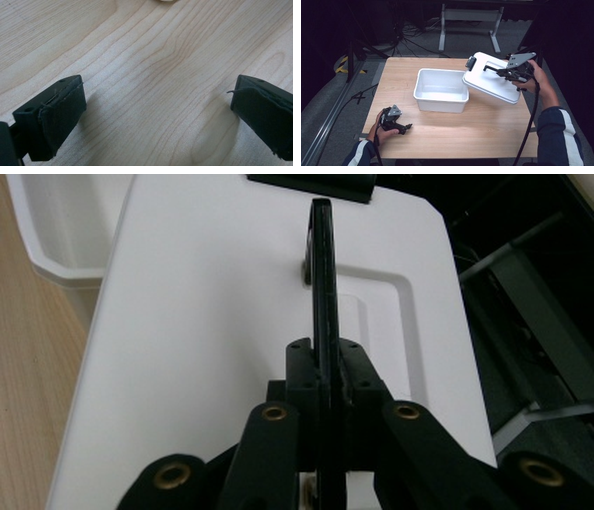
Input: In this picture, how far from the camera is the spot at [38, 355]?
Output: Close to 26.2 centimetres.
Input: Is it the spot at [535, 391] or the spot at [529, 236] that's closer to the camera?
Output: The spot at [529, 236] is nearer.
Input: Determine whether the spot at [591, 348] is positioned at a distance of less than 200 centimetres from the camera. (Y/N)
Output: Y
Input: How much more depth does the spot at [493, 360] have than the spot at [102, 256]?
Output: 121.3 centimetres behind.
Input: what depth is the spot at [586, 405] at
Output: Close to 119.1 centimetres.
